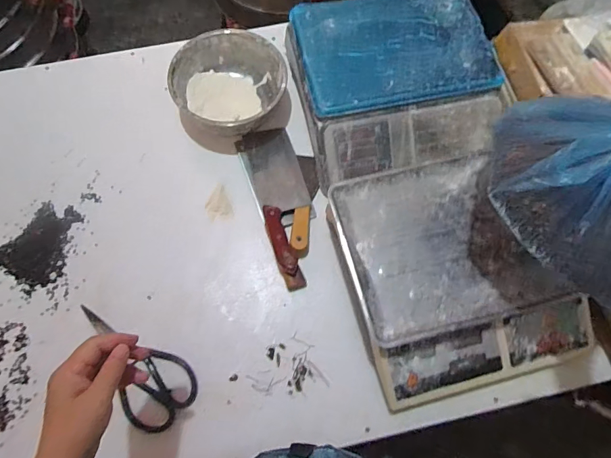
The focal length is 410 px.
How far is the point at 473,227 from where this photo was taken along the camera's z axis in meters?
0.608

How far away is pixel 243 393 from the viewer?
2.008 feet

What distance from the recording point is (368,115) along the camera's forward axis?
0.680 metres

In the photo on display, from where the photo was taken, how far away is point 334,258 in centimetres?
68.1

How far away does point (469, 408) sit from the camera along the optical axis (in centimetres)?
62.2

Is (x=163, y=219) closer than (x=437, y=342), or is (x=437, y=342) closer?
(x=437, y=342)

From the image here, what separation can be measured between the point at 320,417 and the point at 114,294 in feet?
1.235

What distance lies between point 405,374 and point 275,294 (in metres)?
0.227

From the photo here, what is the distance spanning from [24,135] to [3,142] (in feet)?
0.142

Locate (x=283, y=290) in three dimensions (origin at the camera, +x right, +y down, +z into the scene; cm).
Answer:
(-3.7, 10.0, 66.7)

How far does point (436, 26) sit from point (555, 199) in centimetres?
44.8

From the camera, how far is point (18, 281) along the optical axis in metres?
0.647

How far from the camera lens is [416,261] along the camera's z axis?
0.591 meters

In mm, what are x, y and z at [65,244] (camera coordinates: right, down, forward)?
(-406, 26, 671)

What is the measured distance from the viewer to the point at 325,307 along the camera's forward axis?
2.168 ft

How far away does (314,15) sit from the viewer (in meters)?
0.720

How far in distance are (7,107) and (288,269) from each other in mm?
670

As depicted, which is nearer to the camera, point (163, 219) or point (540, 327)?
point (540, 327)

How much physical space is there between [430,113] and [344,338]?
0.397m

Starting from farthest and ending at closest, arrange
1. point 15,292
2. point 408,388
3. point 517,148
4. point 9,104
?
point 9,104 > point 15,292 > point 408,388 > point 517,148

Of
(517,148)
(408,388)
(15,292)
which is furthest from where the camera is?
(15,292)

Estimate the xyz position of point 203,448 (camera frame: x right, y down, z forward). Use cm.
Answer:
(-14.7, 31.5, 58.0)
